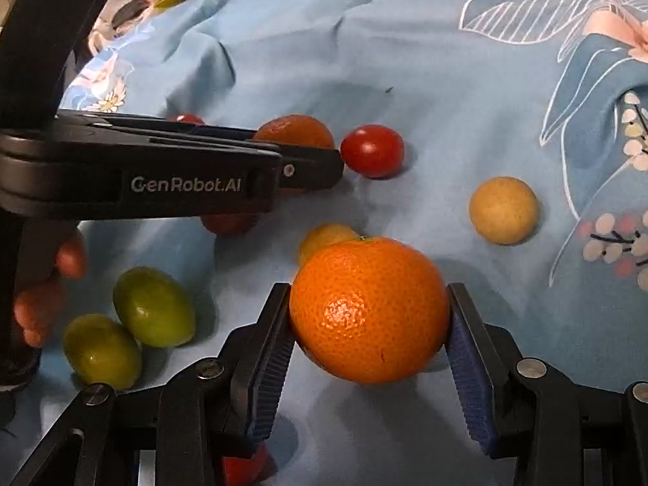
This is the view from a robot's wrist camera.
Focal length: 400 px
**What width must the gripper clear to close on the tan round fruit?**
2.7 centimetres or so.

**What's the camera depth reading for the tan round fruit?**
13.9 centimetres, roughly.

